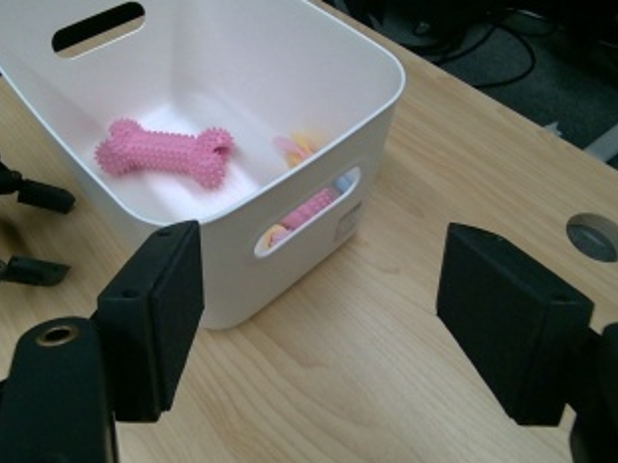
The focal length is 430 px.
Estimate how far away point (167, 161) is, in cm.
37.6
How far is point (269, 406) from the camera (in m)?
0.287
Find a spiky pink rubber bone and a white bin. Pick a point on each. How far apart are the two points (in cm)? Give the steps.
Spiky pink rubber bone: at (136, 150), depth ≈ 37.6 cm
White bin: at (259, 68), depth ≈ 37.0 cm
Gap across the image ≈ 12.8 cm
Depth gap = 37.6 - 37.0 = 0.6 cm
Straight-line distance = sqrt(gap across the image^2 + depth gap^2) = sqrt(12.8^2 + 0.6^2) = 12.8 cm
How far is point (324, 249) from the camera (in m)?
0.321
